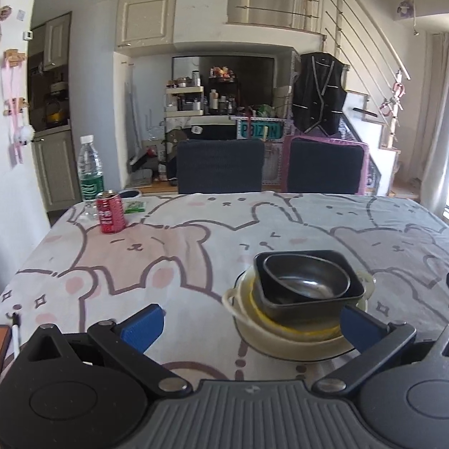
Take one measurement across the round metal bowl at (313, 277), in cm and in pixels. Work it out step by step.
Actual size ~ 12.0 cm
Edge pixels: (263, 265), (348, 287)
Size in the image = sqrt((348 - 263)**2 + (287 - 265)**2) = 88 px
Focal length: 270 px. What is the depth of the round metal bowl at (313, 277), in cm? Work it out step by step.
Distance from the camera = focal length * actual size / size in the image = 270 * 12.0 / 88 = 36.8 cm
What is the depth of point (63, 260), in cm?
48.7
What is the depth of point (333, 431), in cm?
4.4
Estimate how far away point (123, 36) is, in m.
1.474
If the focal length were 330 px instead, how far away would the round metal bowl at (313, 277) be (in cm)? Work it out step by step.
Distance from the camera = focal length * actual size / size in the image = 330 * 12.0 / 88 = 45.0 cm
